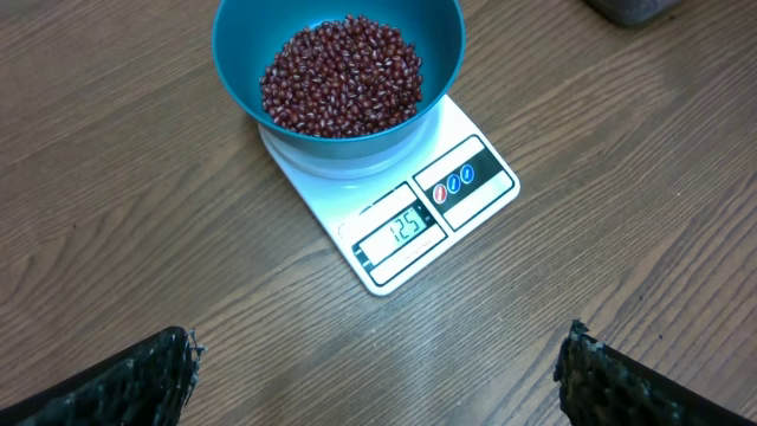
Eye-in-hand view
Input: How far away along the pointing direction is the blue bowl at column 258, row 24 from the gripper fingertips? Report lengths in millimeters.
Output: Something like 252 millimeters.
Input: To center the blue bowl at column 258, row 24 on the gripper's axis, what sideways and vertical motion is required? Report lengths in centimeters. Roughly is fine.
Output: Move 9 centimeters to the left and 7 centimeters up.
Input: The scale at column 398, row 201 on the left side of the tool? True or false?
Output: False.
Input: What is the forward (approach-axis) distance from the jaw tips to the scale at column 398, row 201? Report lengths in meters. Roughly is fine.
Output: That'd be 0.21 meters.
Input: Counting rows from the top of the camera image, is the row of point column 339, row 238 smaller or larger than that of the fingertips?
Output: The row number is smaller for point column 339, row 238.
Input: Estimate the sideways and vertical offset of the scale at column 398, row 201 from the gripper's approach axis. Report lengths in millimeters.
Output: To line the gripper up with the scale at column 398, row 201 in its own frame, it should move 14 millimeters to the right and 52 millimeters down.
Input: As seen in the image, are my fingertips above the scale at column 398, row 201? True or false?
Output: False.
